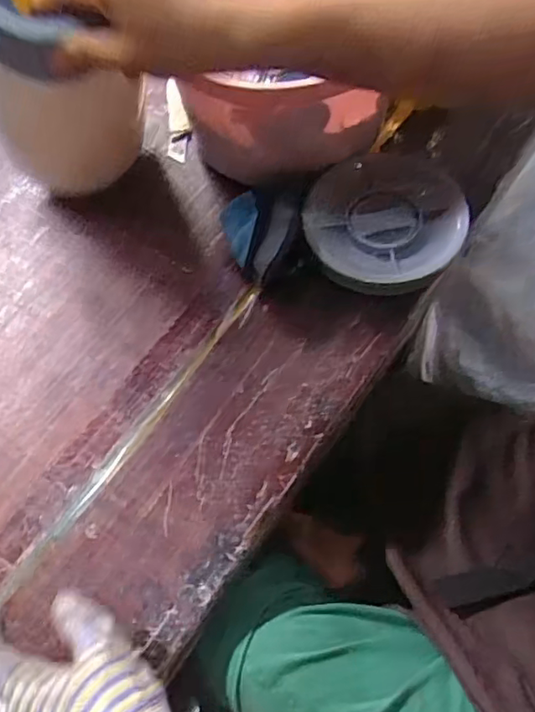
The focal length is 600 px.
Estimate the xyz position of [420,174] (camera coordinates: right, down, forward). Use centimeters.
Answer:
(13.8, -16.4, 54.3)

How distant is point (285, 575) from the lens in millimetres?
828

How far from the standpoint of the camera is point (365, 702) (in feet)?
1.393

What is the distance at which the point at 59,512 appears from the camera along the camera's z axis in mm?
467

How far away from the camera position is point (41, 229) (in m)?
0.590

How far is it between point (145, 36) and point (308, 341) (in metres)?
0.261

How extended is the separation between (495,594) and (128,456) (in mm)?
321

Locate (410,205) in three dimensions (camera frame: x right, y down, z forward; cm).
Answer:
(12.6, -13.3, 53.3)

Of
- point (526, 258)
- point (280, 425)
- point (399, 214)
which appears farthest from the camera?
point (526, 258)

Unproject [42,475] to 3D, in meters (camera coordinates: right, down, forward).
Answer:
(-0.179, 0.095, 0.479)

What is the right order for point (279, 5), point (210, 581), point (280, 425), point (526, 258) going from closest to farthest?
1. point (279, 5)
2. point (210, 581)
3. point (280, 425)
4. point (526, 258)

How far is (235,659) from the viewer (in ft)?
1.471

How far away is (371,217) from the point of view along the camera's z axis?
52.8 cm

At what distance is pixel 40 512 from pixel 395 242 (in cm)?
36.5

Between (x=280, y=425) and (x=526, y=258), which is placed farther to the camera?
(x=526, y=258)

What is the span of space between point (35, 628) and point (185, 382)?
211 mm

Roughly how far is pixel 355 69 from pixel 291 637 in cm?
39.8

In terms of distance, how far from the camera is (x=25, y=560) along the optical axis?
0.453 m

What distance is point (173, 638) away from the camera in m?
0.422

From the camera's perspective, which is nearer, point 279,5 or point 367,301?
point 279,5

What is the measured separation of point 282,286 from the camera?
52.7 centimetres

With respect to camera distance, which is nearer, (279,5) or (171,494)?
(279,5)

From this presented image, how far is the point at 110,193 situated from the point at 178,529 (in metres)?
0.326
